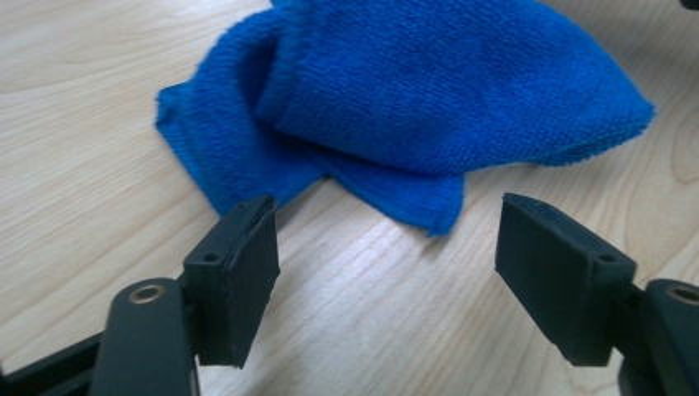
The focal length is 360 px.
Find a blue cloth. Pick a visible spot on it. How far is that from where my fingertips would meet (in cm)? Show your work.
Where the fingertips would meet: pixel (380, 221), depth ~ 11.4 cm
Blue cloth: pixel (384, 94), depth ~ 11.5 cm
Ahead = object depth - fingertip depth = 11.5 - 11.4 = 0.1 cm
Right of the fingertips ~ 0.2 cm
Down from the fingertips ~ -4.1 cm
Straight-line distance = sqrt(ahead**2 + right**2 + down**2) = sqrt(0.1**2 + 0.2**2 + (-4.1)**2) = 4.1 cm
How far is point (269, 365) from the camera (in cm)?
10.4
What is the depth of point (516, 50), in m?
0.117
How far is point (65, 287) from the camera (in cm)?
11.3
